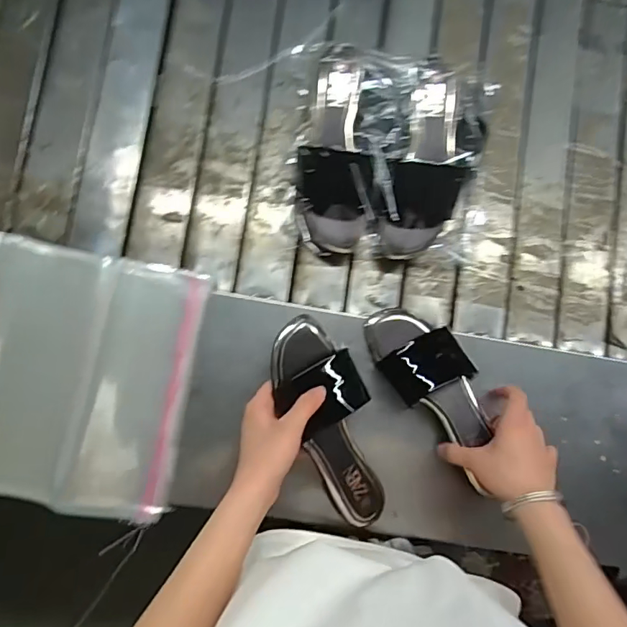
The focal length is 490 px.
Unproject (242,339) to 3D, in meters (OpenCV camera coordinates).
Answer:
(-0.081, 0.029, 0.558)

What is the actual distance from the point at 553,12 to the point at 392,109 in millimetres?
294

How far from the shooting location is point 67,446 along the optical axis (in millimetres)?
510

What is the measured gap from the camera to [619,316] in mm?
612

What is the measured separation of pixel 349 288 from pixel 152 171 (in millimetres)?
274

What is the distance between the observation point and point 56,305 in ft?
1.68

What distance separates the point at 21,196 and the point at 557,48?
2.277 feet

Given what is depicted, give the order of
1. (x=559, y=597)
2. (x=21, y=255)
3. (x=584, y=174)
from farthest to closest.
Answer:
(x=584, y=174) → (x=21, y=255) → (x=559, y=597)

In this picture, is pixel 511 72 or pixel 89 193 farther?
pixel 511 72

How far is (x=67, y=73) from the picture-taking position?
58.2 cm

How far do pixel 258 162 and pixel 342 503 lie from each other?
15.82 inches

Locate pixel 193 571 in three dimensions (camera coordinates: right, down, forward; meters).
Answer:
(-0.090, 0.193, 0.366)

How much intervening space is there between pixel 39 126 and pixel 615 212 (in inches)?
28.25

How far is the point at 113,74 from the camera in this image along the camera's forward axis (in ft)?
1.93

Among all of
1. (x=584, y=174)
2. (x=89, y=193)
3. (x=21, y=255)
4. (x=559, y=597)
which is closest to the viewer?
(x=559, y=597)

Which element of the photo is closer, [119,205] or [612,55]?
[119,205]

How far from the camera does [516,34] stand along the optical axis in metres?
0.64

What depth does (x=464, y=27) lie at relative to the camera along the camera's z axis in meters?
0.64

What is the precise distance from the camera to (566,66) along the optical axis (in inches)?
25.27

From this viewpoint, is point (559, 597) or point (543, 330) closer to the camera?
point (559, 597)

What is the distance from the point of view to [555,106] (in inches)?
25.12

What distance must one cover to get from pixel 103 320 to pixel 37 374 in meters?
0.09

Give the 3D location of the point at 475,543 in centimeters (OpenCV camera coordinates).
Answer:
(17.6, 25.0, 53.1)
